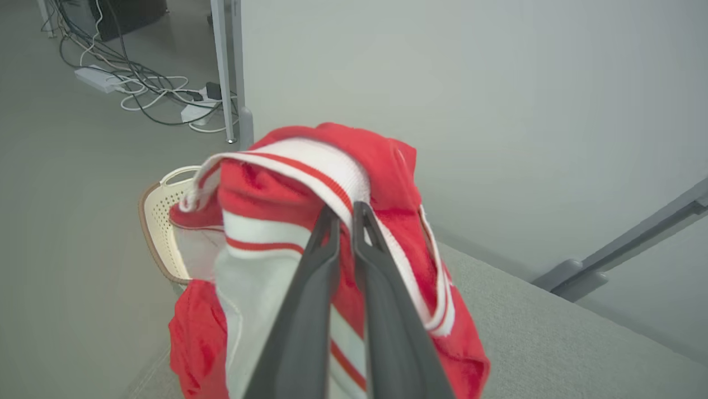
Pixel x=620, y=41 and the cream perforated basket seen at x=155, y=222 are 954mm apart.
The direct distance between pixel x=107, y=80 and pixel x=95, y=16 works out to 435mm.
Between pixel x=95, y=16 and pixel x=459, y=249, the object deeper in the scene is pixel x=95, y=16.
The camera is separated from pixel x=107, y=80 by 1150mm.
Of the cream perforated basket seen at x=155, y=222 and pixel x=620, y=41, the one in front from the camera's view is pixel x=620, y=41.
